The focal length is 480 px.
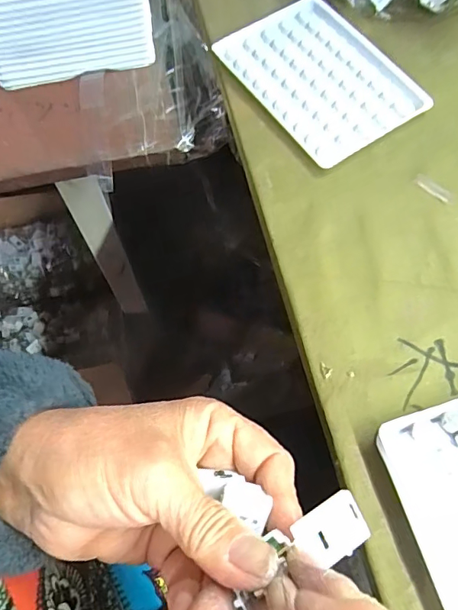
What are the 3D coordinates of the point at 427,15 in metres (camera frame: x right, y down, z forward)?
(0.146, -0.214, 0.359)

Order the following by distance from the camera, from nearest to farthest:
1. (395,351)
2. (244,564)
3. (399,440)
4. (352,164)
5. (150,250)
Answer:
(244,564)
(399,440)
(395,351)
(352,164)
(150,250)

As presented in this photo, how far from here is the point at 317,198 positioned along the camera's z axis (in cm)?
29.6

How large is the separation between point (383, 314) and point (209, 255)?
66.2cm

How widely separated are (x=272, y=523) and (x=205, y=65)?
1.132 feet

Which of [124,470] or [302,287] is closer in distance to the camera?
[124,470]

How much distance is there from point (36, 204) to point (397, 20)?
695 mm

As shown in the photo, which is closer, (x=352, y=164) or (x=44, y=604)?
(x=44, y=604)

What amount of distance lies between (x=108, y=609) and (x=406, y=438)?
0.205 metres

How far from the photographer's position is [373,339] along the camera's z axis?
0.262 m

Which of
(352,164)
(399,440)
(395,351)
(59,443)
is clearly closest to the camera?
(59,443)

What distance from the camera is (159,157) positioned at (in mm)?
377

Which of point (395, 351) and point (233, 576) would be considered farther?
point (395, 351)

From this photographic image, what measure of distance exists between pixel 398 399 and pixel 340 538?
9.4cm

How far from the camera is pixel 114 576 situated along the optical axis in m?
0.306

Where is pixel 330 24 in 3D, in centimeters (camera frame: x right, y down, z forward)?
(7.4, -20.5, 35.4)

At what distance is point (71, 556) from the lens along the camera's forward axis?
0.196 meters

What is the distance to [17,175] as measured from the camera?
36.3cm

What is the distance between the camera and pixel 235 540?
167mm

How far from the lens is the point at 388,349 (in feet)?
0.857

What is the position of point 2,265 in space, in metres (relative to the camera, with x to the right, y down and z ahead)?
(-0.418, -0.073, 0.885)

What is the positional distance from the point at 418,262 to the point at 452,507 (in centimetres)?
13.3

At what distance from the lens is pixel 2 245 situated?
0.882 meters
